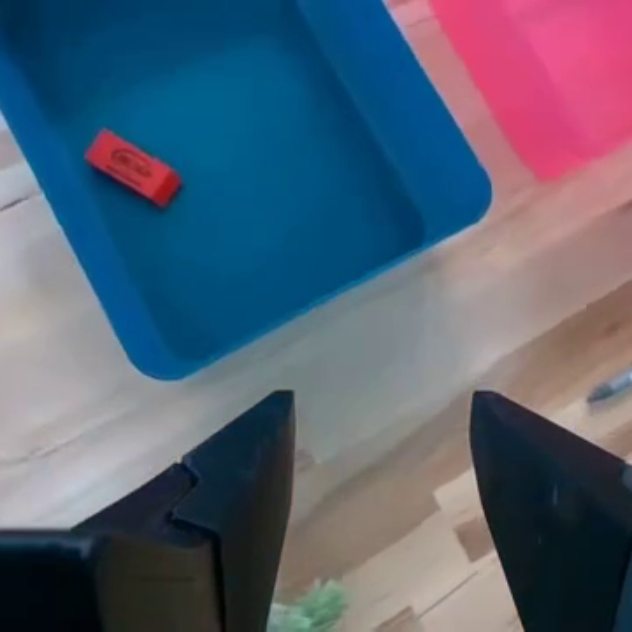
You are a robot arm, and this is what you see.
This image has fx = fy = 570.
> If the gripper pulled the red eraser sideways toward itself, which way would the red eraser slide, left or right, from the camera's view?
right
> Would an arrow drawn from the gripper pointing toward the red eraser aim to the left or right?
left
